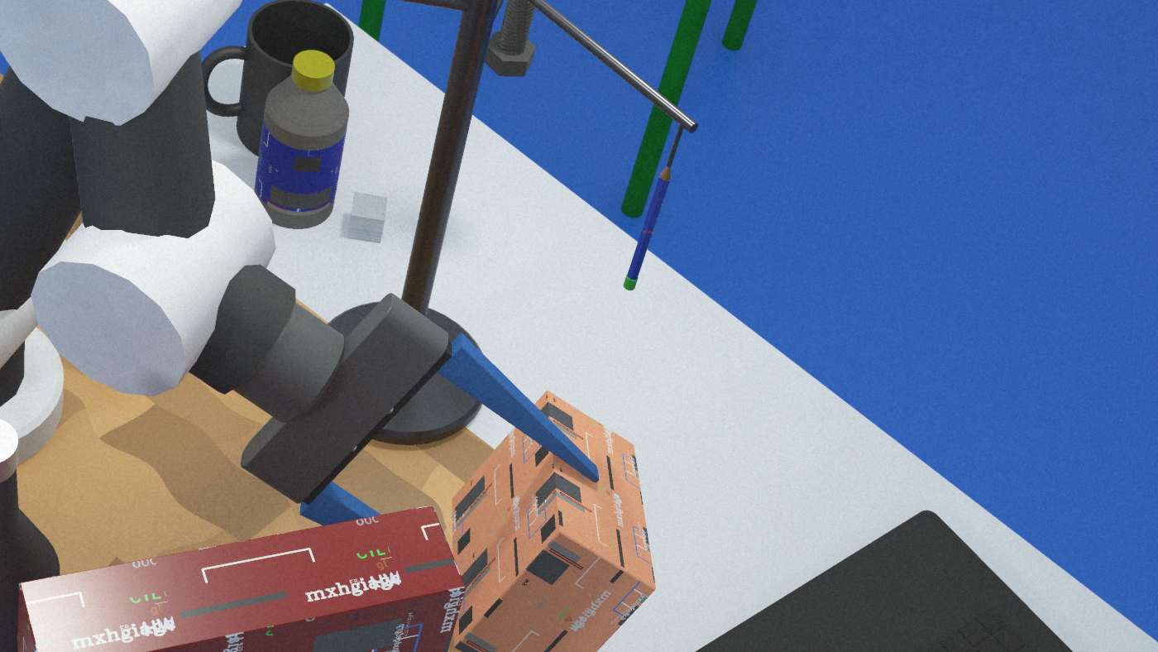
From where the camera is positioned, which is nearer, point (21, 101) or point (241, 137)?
point (21, 101)

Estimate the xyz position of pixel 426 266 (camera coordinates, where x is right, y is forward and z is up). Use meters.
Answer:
(-0.103, 1.416, 0.040)

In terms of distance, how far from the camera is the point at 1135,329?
264.7cm

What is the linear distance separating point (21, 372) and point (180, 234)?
313 millimetres

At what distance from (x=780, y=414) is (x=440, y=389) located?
26.1cm

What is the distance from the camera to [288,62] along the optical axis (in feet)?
5.44

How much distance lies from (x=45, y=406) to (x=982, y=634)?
0.66 metres

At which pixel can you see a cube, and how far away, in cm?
[367,218], 158.1 cm

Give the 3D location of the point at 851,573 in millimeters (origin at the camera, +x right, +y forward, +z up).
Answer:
(191, 1468, -174)

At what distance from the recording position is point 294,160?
1540 millimetres

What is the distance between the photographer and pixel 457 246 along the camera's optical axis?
1617 mm

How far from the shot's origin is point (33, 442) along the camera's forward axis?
139.2cm

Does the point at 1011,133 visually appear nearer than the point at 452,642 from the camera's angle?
No

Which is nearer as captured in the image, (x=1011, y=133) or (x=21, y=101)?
(x=21, y=101)

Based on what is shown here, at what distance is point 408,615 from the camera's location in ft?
3.44

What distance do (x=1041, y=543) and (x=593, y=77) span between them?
852 mm

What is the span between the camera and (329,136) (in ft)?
5.02

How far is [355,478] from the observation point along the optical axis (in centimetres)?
144.9

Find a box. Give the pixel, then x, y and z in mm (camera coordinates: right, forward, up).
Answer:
[551,542], at (-16, 1186, -123)
